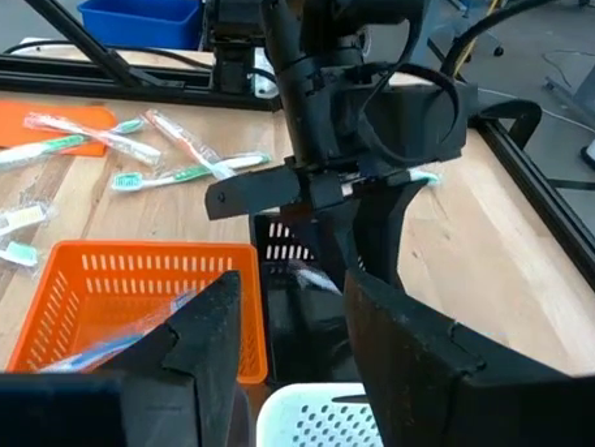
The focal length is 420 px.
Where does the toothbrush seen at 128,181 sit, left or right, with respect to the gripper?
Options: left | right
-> left
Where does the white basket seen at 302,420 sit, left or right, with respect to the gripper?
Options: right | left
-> right
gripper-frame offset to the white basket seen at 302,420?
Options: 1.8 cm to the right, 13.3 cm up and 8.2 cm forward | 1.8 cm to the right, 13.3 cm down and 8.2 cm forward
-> 1.8 cm to the right, 13.3 cm down and 8.2 cm forward
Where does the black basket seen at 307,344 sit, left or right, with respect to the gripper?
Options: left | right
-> right
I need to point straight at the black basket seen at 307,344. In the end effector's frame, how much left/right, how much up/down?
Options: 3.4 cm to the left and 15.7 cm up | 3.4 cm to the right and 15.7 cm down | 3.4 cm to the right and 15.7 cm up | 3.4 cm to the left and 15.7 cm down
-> 3.4 cm to the right and 15.7 cm down
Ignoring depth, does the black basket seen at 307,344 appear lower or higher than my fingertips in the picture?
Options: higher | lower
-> lower
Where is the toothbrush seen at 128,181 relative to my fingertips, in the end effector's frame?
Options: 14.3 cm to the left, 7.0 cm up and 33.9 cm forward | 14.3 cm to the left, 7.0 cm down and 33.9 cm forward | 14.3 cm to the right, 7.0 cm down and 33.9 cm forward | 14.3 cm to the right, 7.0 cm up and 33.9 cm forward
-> 14.3 cm to the left, 7.0 cm down and 33.9 cm forward
